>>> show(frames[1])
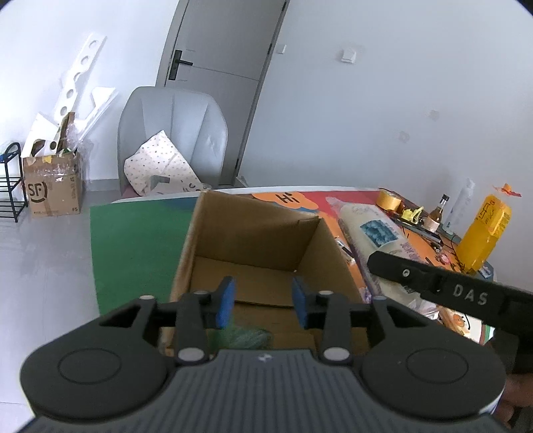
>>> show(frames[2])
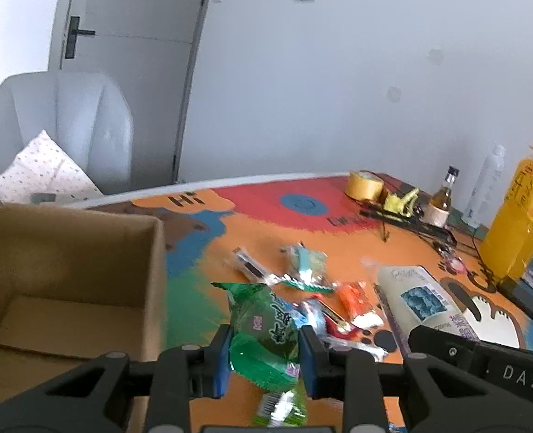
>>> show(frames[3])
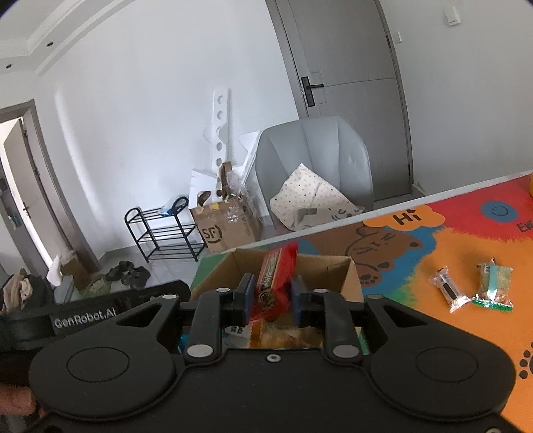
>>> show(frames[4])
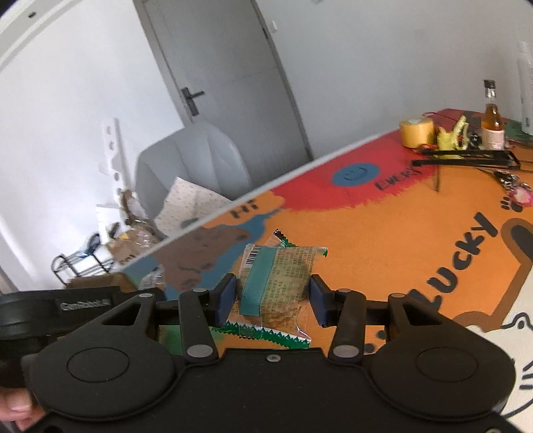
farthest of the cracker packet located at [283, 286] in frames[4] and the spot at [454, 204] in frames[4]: the spot at [454, 204] in frames[4]
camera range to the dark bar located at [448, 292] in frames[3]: 258 mm
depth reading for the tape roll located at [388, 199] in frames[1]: 771 mm
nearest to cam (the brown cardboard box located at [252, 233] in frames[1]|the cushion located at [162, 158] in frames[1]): the brown cardboard box
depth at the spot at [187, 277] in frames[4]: 375 mm
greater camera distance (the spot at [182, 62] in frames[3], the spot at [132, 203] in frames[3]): the spot at [132, 203] in frames[3]
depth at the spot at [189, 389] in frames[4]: 43 mm
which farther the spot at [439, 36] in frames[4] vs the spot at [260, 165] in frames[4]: the spot at [260, 165] in frames[4]
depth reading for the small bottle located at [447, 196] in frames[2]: 699 mm
